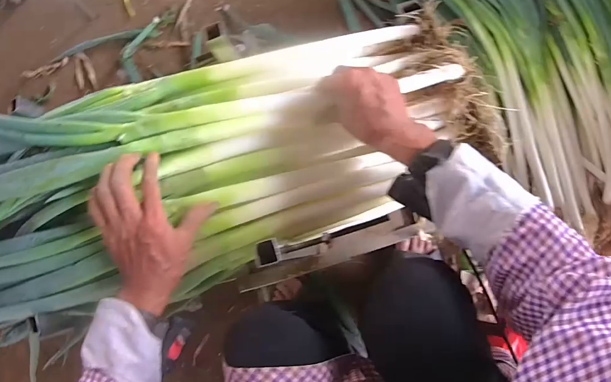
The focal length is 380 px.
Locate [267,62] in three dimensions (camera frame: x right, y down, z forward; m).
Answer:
(-0.054, -0.177, 0.494)

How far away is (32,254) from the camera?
404 mm

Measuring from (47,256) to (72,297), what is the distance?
64 millimetres

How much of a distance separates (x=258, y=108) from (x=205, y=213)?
14.0 cm

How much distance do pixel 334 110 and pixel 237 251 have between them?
0.213m

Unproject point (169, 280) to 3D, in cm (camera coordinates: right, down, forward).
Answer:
(-14.9, 9.9, 38.5)

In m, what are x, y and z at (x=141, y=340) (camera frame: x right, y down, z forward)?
(-0.160, 0.146, 0.318)

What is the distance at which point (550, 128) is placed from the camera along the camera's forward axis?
0.630 metres

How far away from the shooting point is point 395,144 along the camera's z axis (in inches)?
14.64

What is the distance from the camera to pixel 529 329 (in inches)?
11.56

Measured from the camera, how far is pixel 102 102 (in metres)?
0.474

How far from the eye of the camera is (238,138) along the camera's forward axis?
1.475 ft

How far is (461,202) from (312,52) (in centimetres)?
30.9

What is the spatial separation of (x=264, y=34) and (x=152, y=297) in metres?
0.762

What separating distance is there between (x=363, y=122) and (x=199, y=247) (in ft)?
0.779

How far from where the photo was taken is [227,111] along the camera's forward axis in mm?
436

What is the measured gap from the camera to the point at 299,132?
18.29 inches

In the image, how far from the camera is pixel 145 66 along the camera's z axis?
0.971 m
